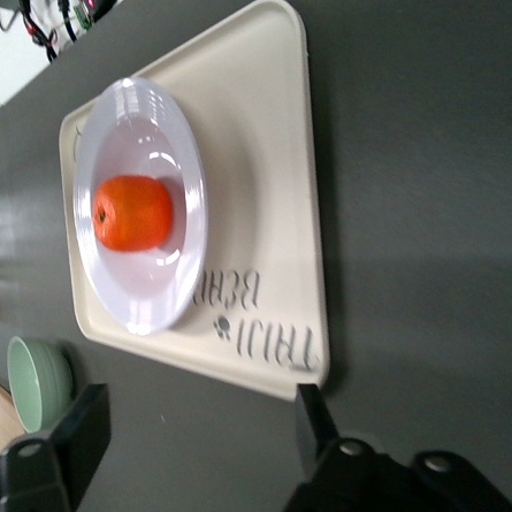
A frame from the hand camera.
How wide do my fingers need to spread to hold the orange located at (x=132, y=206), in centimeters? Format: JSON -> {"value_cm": 6.8}
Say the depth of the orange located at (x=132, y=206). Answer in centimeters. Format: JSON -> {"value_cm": 36.6}
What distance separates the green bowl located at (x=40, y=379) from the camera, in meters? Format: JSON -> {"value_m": 0.564}
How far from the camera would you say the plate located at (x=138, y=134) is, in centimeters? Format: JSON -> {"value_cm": 41.1}
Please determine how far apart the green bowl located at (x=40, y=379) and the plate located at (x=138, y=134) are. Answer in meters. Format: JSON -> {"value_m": 0.347}
